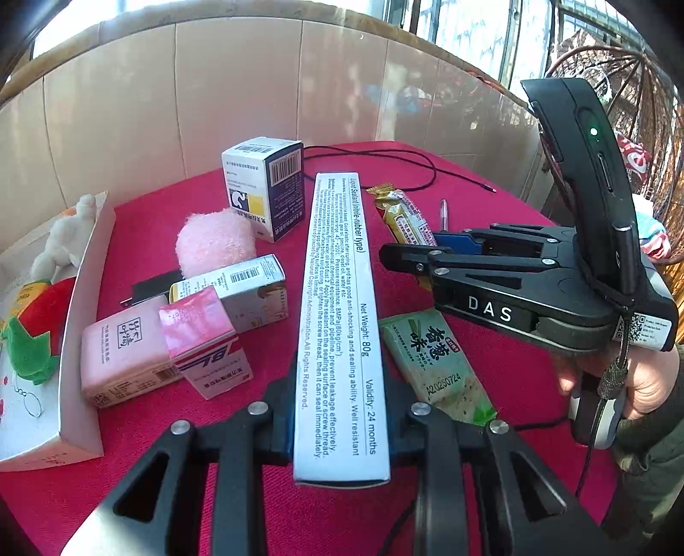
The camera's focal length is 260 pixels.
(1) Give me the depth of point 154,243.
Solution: Estimated at 21.5 centimetres.
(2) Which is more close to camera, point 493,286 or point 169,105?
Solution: Point 493,286 is closer to the camera.
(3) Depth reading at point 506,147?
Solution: Point 506,147 sits about 97.5 centimetres away.
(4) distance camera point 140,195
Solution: Roughly 28.4 centimetres from the viewpoint.
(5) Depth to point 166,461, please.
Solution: 5.3 centimetres, roughly.
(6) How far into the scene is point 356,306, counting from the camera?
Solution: Approximately 10.0 centimetres.
